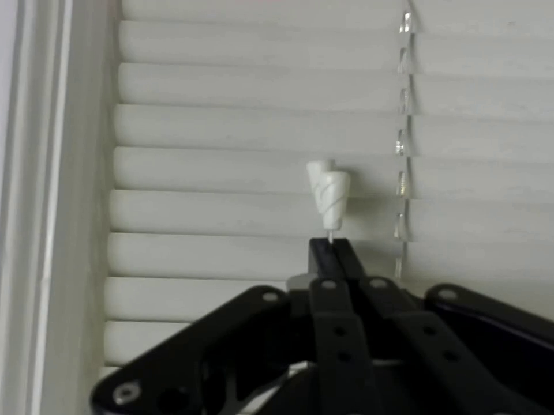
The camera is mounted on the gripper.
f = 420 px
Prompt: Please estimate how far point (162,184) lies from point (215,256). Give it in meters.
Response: I get 0.040 meters.

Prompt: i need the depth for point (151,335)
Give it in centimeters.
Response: 18.3 centimeters or so.

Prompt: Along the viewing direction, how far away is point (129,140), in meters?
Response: Roughly 0.186 meters from the viewpoint.

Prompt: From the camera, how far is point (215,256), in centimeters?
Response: It's roughly 18.6 centimeters from the lens.

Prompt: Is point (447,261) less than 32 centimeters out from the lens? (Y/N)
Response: Y

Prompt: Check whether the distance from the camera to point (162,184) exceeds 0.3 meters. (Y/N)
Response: N

